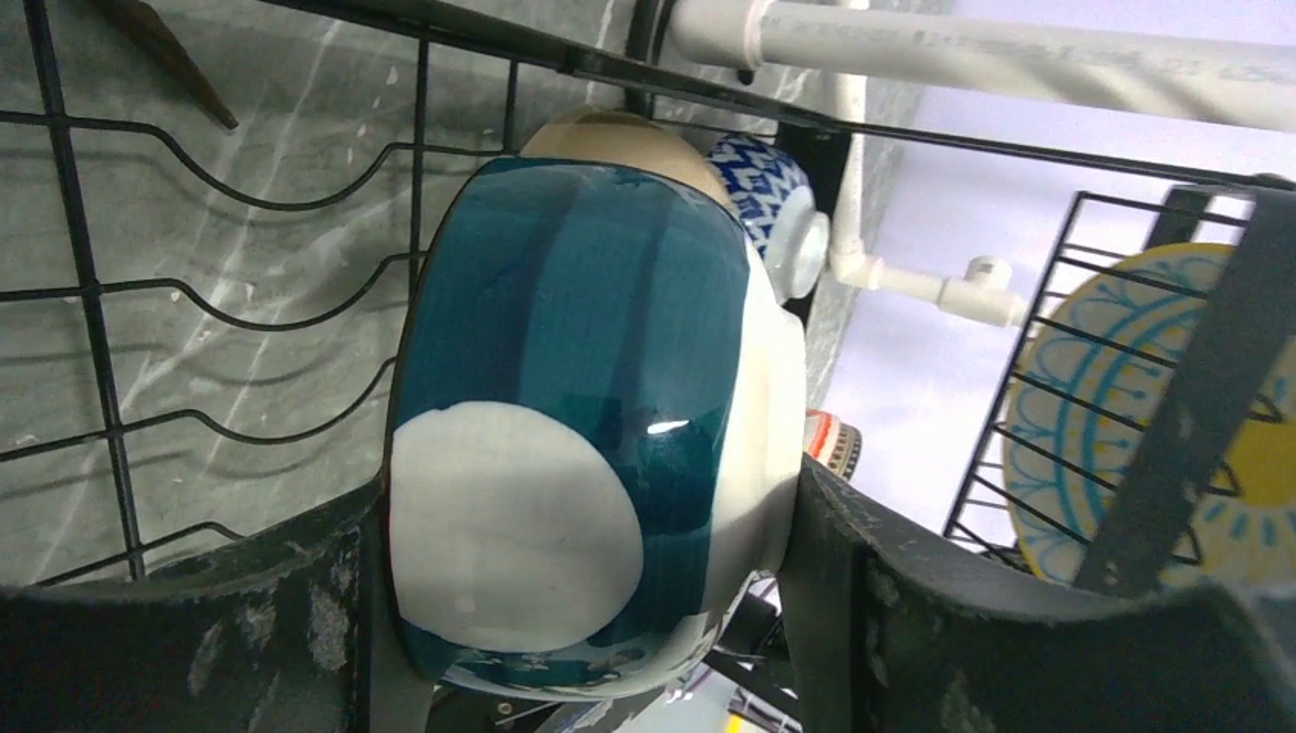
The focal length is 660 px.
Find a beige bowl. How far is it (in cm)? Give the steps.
Location: (596, 136)
Edges: (545, 126), (714, 169)
Size in the image = √((714 - 545)² + (169 - 126)²) = 174 px
Actual size ≈ 6.7 cm
Distance from the camera = focal length × actual size / size in the image = 660 × 6.7 / 174 = 25.4 cm
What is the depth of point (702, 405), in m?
0.097
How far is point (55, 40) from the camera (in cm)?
14.6
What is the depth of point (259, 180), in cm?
19.1
